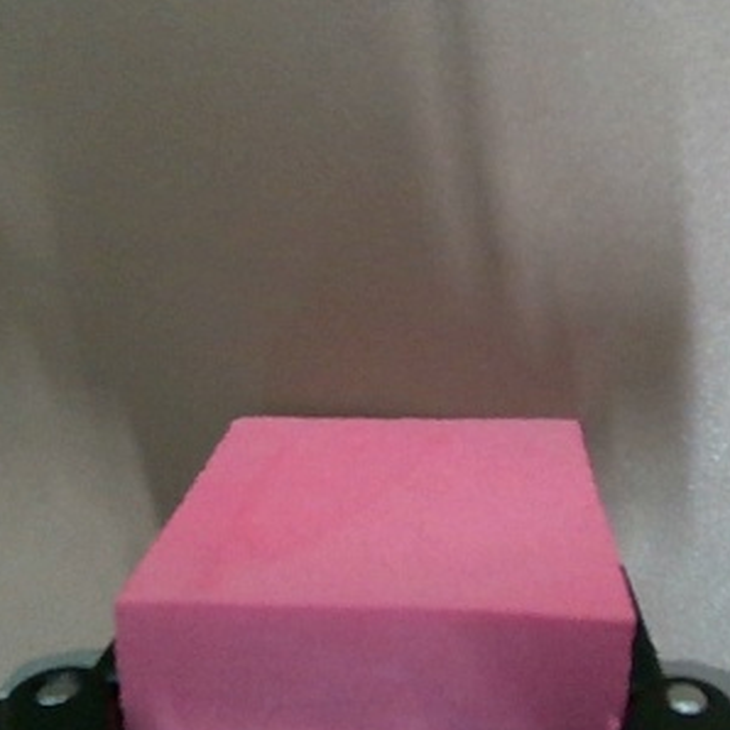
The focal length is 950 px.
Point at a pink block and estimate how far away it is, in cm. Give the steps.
Pixel: (376, 623)
Endpoints: (118, 636), (630, 636)
Apparent span = 630 − 118 = 512 px
Real span ≈ 5.8 cm
Depth = focal length × real span / apparent span = 950 × 5.8 / 512 = 10.8 cm
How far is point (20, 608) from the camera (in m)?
0.181
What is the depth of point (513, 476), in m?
0.142
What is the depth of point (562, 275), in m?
0.156
